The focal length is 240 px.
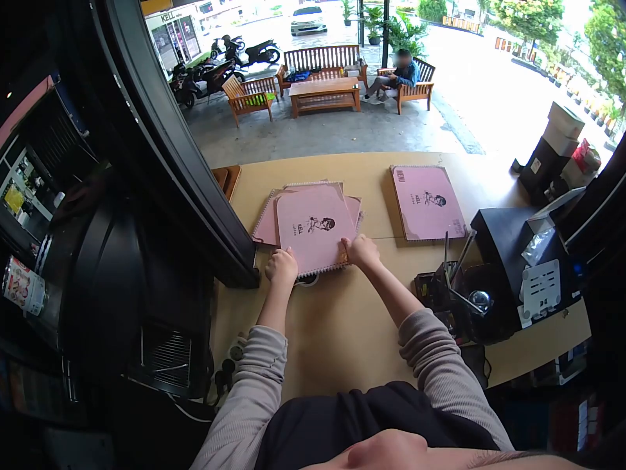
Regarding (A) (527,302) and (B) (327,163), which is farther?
(B) (327,163)

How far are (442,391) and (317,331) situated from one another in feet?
1.188

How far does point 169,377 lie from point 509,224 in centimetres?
104.2

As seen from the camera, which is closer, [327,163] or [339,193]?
[339,193]

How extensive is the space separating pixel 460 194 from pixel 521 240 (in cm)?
28.5

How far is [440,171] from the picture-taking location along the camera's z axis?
0.762 metres

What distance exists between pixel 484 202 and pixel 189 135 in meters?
0.907

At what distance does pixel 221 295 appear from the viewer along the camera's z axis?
650 millimetres

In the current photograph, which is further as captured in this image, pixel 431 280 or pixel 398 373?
pixel 431 280

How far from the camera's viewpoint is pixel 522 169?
730mm

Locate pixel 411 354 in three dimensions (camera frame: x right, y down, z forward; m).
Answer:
(0.175, 0.215, 0.369)

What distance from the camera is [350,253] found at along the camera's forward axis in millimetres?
574

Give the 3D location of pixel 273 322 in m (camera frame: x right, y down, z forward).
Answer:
(-0.086, 0.184, 0.486)

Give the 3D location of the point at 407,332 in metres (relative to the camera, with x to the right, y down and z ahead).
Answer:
(0.173, 0.181, 0.393)

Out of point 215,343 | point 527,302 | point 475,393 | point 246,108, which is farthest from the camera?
point 246,108

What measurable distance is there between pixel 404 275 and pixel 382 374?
26.7 cm

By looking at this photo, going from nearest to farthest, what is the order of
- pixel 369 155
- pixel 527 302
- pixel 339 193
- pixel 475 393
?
1. pixel 475 393
2. pixel 527 302
3. pixel 339 193
4. pixel 369 155

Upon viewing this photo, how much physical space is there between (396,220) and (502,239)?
0.336 m

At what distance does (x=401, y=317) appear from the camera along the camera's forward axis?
0.429 m

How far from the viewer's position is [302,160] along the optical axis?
919mm

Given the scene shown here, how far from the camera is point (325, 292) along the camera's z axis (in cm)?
62.9

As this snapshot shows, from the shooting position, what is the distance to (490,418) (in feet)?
0.545

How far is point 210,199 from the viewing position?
0.454 meters
